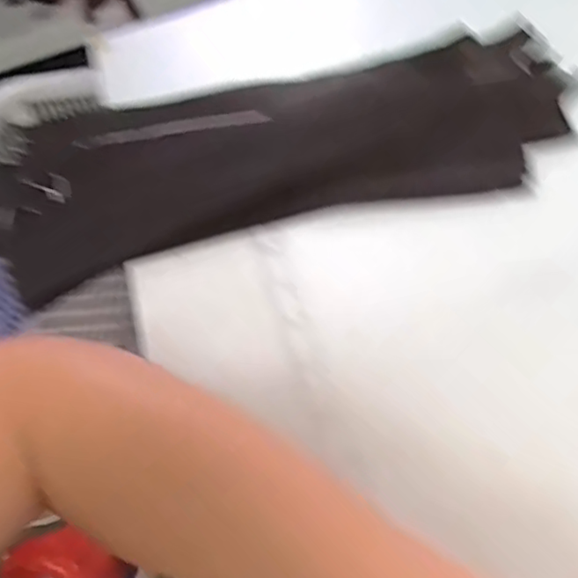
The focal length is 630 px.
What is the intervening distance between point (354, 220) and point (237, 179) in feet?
0.236

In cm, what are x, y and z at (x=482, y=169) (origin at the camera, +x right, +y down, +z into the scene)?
(10.7, -6.6, 34.2)

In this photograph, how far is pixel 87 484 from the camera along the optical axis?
239mm

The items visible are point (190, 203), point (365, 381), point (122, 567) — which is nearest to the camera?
point (365, 381)

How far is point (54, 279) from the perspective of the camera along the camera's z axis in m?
0.360

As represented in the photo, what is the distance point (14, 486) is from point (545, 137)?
0.318 meters

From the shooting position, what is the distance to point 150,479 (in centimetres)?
25.0

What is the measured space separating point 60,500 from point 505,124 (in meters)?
0.297

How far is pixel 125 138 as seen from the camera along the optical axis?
0.375 metres

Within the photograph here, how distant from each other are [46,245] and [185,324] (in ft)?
0.338

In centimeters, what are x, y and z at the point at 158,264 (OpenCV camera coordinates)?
(-7.1, -1.4, 35.0)

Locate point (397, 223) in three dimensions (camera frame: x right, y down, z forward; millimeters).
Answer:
(59, -35, 337)

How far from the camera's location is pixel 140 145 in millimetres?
375

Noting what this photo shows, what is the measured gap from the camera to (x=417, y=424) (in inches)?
10.74

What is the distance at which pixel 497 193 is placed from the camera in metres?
0.339

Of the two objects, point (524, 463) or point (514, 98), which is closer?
point (524, 463)

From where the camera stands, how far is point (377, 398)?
0.284 metres

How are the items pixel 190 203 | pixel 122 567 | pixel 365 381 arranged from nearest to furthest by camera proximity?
pixel 365 381
pixel 190 203
pixel 122 567

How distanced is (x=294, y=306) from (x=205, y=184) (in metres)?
0.095

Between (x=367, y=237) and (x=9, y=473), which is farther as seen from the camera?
(x=367, y=237)

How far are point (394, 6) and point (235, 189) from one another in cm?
24.3

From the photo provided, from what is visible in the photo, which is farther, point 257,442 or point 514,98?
point 514,98

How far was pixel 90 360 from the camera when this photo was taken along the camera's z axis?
25.7 cm
